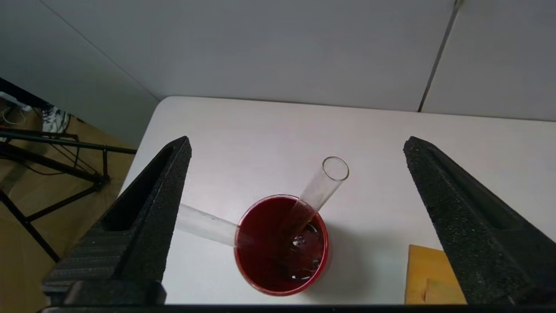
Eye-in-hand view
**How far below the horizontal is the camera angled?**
63 deg.

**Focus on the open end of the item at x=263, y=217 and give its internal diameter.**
0.08m.

